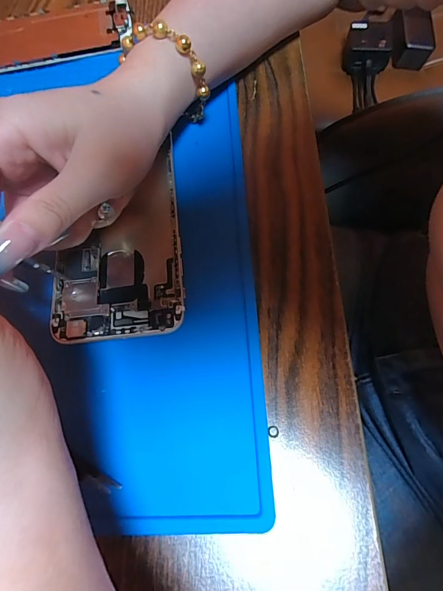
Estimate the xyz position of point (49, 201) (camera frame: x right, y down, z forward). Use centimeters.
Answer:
(-6.9, -3.8, 13.3)

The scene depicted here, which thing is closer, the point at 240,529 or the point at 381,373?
the point at 240,529

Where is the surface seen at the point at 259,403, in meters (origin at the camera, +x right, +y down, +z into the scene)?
(0.017, 0.048, 0.166)

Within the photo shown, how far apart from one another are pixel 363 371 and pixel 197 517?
0.295 metres

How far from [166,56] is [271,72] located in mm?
97

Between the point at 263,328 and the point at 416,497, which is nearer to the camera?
the point at 263,328

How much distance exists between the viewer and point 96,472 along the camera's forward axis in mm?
154

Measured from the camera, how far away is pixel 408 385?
13.05 inches

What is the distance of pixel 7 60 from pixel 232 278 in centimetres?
23.6

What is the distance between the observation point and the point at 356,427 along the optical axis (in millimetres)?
162

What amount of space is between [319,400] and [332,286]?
0.181 ft

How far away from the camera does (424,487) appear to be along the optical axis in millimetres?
349

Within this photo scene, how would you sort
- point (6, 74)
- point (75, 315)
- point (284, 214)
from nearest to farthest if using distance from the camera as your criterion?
point (75, 315) → point (284, 214) → point (6, 74)

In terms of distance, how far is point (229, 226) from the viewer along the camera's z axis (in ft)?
0.628

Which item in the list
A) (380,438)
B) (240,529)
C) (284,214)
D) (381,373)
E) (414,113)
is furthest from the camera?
(414,113)

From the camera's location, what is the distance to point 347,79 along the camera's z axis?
65.5 centimetres

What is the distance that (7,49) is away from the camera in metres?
0.236

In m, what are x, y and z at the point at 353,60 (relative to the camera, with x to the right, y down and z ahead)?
(0.243, -0.438, 0.619)

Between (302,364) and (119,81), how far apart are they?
161 millimetres

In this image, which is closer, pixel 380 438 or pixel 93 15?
pixel 93 15

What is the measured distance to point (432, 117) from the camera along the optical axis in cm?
42.3

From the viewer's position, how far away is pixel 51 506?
9.0 centimetres

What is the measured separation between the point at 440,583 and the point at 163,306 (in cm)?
34.7
